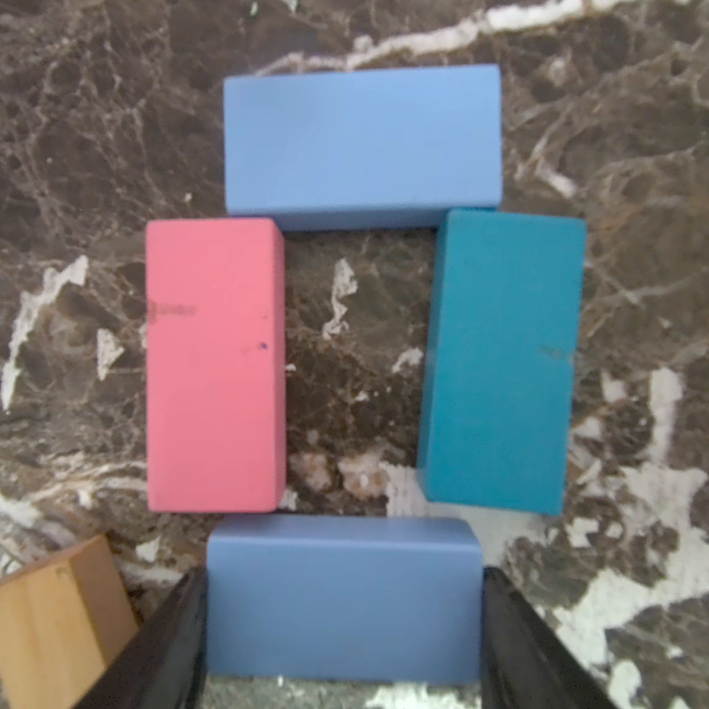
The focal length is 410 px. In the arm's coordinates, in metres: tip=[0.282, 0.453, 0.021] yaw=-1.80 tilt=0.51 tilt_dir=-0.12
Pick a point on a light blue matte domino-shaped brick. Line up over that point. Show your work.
Light blue matte domino-shaped brick: at (343, 597)
Where the gripper would land: (343, 593)
Offset right in the picture ≈ 0.001 m
Offset up in the picture ≈ 0.002 m
Picture right, in the arm's axes = (cos(yaw), sin(yaw)) = (cos(-1.80), sin(-1.80)) = (-0.227, -0.974)
Picture up, in the arm's axes = (-sin(yaw), cos(yaw)) = (0.974, -0.227)
Move = offset right × picture right + offset up × picture up = 0.001 × (-0.227, -0.974) + 0.002 × (0.974, -0.227) = (0.002, -0.001) m
Goal = tip + move = (0.282, 0.453) + (0.002, -0.001) = (0.284, 0.452) m
Distance to move = √(0.002² + (-0.001)²) = 0.002 m
Already lined up (within 0.02 m)? 0.002 < 0.02, so yes
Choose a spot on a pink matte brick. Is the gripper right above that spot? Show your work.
Pink matte brick: at (213, 365)
Where the gripper would land: (343, 593)
Offset right in the picture ≈ -0.029 m
Offset up in the picture ≈ 0.049 m
Picture right, in the arm's axes = (cos(yaw), sin(yaw)) = (cos(-1.80), sin(-1.80)) = (-0.227, -0.974)
Picture up, in the arm's axes = (-sin(yaw), cos(yaw)) = (0.974, -0.227)
Move = offset right × picture right + offset up × picture up = -0.029 × (-0.227, -0.974) + 0.049 × (0.974, -0.227) = (0.054, 0.017) m
Goal = tip + move = (0.282, 0.453) + (0.054, 0.017) = (0.336, 0.470) m
Distance to move = √(0.054² + 0.017²) = 0.057 m
Lined up (within 0.02 m)? 0.057 ≥ 0.02, so no
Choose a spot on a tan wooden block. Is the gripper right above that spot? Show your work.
Tan wooden block: at (51, 619)
Where the gripper would land: (343, 593)
Offset right in the picture ≈ -0.066 m
Offset up in the picture ≈ -0.004 m
Picture right, in the arm's axes = (cos(yaw), sin(yaw)) = (cos(-1.80), sin(-1.80)) = (-0.227, -0.974)
Picture up, in the arm's axes = (-sin(yaw), cos(yaw)) = (0.974, -0.227)
Move = offset right × picture right + offset up × picture up = -0.066 × (-0.227, -0.974) + (-0.004) × (0.974, -0.227) = (0.011, 0.065) m
Goal = tip + move = (0.282, 0.453) + (0.011, 0.065) = (0.293, 0.518) m
Distance to move = √(0.011² + 0.065²) = 0.066 m
Lined up (within 0.02 m)? 0.066 ≥ 0.02, so no
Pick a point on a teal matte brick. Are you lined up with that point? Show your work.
Teal matte brick: at (501, 362)
Where the gripper would land: (343, 593)
Offset right in the picture ≈ 0.034 m
Offset up in the picture ≈ 0.050 m
Picture right, in the arm's axes = (cos(yaw), sin(yaw)) = (cos(-1.80), sin(-1.80)) = (-0.227, -0.974)
Picture up, in the arm's axes = (-sin(yaw), cos(yaw)) = (0.974, -0.227)
Move = offset right × picture right + offset up × picture up = 0.034 × (-0.227, -0.974) + 0.050 × (0.974, -0.227) = (0.041, -0.044) m
Goal = tip + move = (0.282, 0.453) + (0.041, -0.044) = (0.323, 0.409) m
Distance to move = √(0.041² + (-0.044)²) = 0.060 m
Lined up (within 0.02 m)? 0.060 ≥ 0.02, so no
